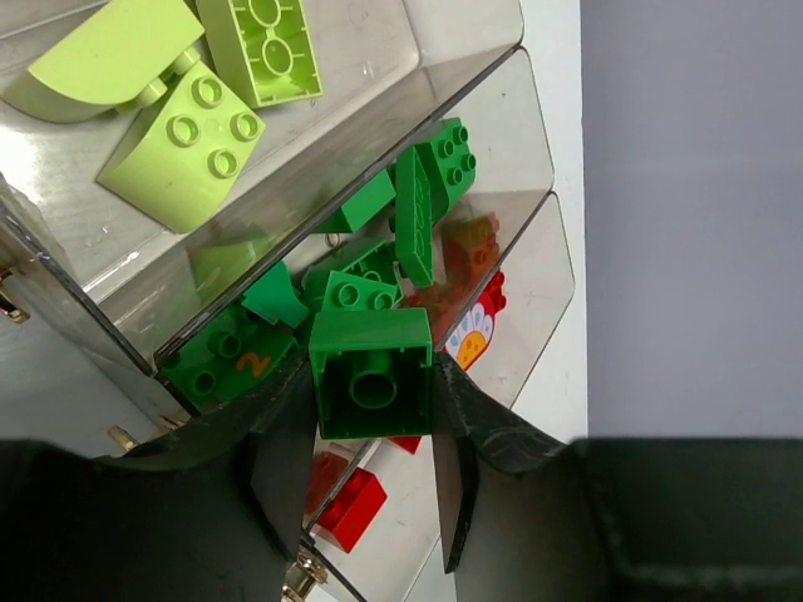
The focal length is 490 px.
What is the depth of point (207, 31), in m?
0.17
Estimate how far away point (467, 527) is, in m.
0.07
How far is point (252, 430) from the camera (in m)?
0.09
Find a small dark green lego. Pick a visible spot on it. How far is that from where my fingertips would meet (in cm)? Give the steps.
Where the fingertips would meet: at (374, 361), depth ≈ 14.9 cm
Small dark green lego: at (372, 356), depth ≈ 13.3 cm
Forward = object depth - fingertip depth = 13.3 - 14.9 = -1.6 cm
Right of the fingertips ≈ 0.0 cm
Down from the fingertips ≈ -0.3 cm
Straight-line distance = sqrt(forward^2 + right^2 + down^2) = sqrt((-1.6)^2 + 0.0^2 + (-0.3)^2) = 1.6 cm
